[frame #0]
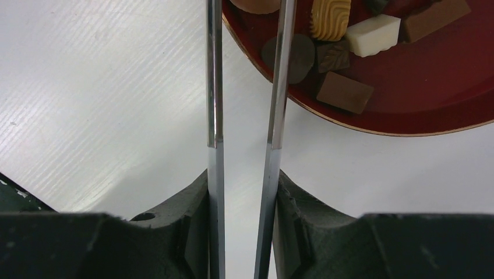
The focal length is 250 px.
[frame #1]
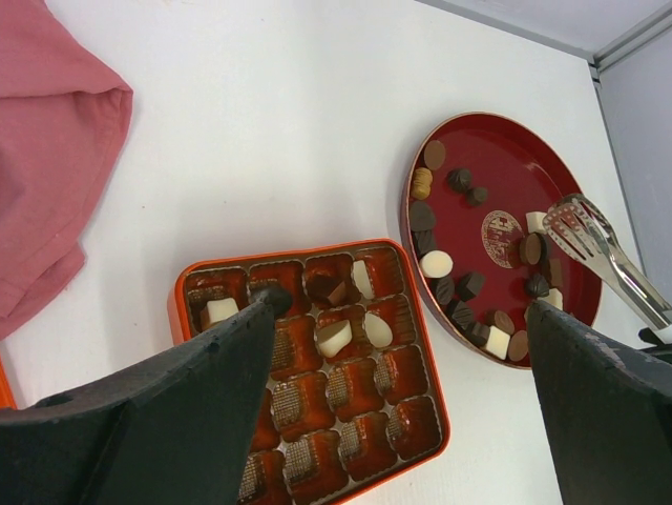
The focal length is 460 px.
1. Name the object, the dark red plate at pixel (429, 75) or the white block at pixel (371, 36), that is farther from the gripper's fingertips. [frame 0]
the dark red plate
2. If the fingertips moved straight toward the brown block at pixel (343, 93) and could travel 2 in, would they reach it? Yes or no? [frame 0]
no
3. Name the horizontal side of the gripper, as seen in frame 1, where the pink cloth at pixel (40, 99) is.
left
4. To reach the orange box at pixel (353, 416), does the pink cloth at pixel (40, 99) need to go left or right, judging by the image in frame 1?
right
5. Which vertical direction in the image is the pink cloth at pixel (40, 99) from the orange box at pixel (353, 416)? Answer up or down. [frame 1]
up
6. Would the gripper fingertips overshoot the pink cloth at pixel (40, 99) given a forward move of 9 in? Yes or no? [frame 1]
yes
